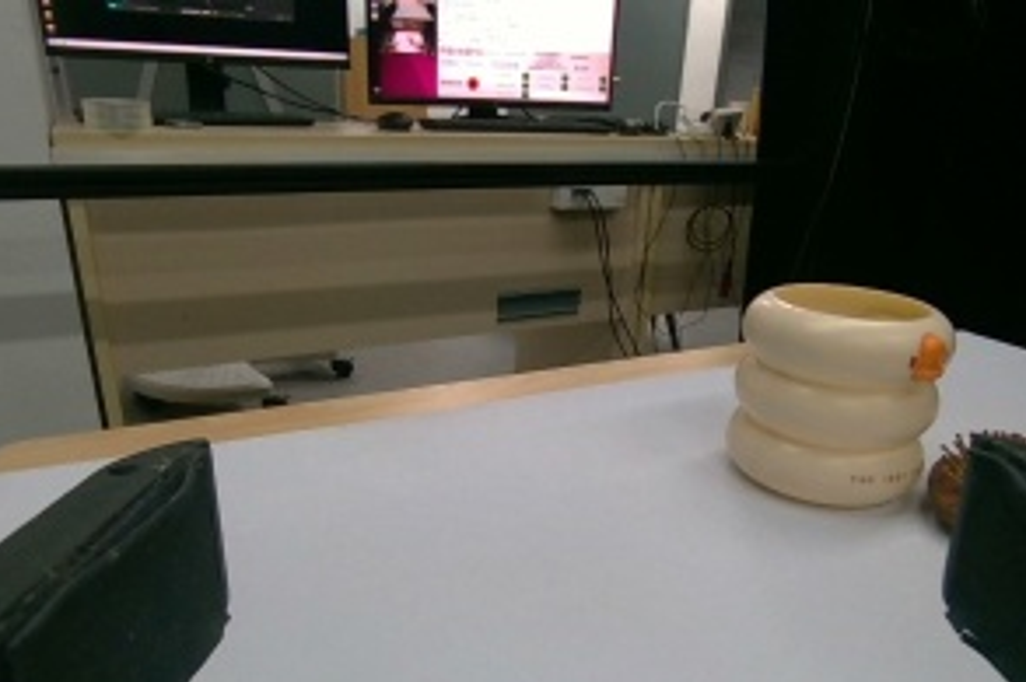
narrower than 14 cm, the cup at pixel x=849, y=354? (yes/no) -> yes
